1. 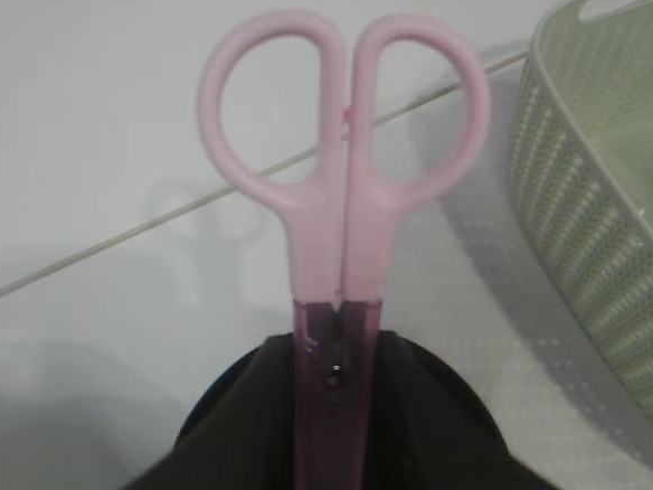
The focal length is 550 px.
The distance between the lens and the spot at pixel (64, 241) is 11 inches.
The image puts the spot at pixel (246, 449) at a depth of 3 inches.
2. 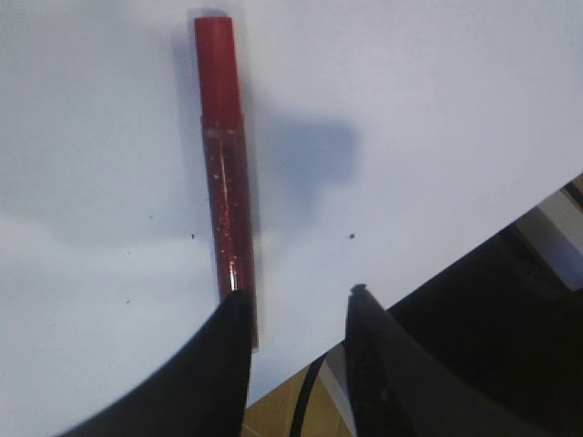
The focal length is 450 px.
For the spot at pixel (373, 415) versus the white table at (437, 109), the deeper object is the white table at (437, 109).
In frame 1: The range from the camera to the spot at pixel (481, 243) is 11 inches.
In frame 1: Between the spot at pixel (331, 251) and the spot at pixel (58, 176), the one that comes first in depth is the spot at pixel (331, 251).
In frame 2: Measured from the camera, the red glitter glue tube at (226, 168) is 6 inches away.
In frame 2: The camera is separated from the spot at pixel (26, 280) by 7 inches.
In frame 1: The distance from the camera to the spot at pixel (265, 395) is 4 inches.
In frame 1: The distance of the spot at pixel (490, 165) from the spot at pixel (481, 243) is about 2 inches.
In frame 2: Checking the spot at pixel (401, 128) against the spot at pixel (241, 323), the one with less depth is the spot at pixel (241, 323).
